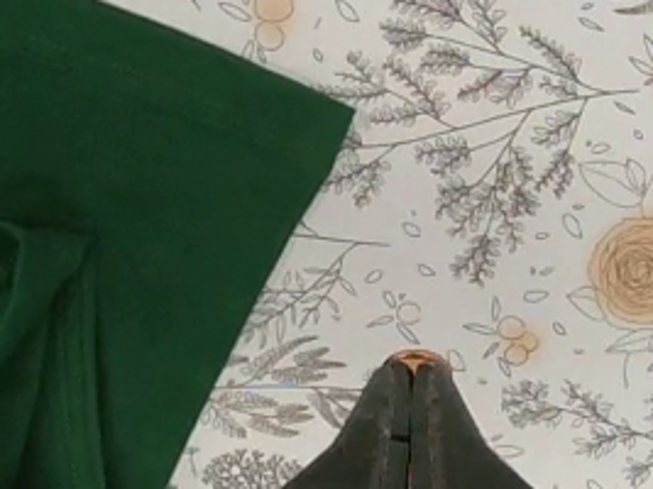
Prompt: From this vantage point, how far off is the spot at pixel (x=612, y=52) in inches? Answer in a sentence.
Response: The depth of the spot at pixel (x=612, y=52) is 12.8 inches.

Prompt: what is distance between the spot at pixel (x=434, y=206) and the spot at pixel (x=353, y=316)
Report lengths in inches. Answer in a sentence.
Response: Measured in 3D, the distance from the spot at pixel (x=434, y=206) to the spot at pixel (x=353, y=316) is 1.9 inches.

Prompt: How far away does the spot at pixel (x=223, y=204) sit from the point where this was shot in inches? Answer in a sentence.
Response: Seen from the camera, the spot at pixel (x=223, y=204) lies at a depth of 12.9 inches.

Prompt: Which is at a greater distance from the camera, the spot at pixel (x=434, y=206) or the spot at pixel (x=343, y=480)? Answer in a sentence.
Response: Between the spot at pixel (x=434, y=206) and the spot at pixel (x=343, y=480), the object deeper in the scene is the spot at pixel (x=434, y=206).

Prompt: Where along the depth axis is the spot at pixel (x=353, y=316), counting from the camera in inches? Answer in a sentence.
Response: The spot at pixel (x=353, y=316) has a depth from the camera of 13.2 inches.

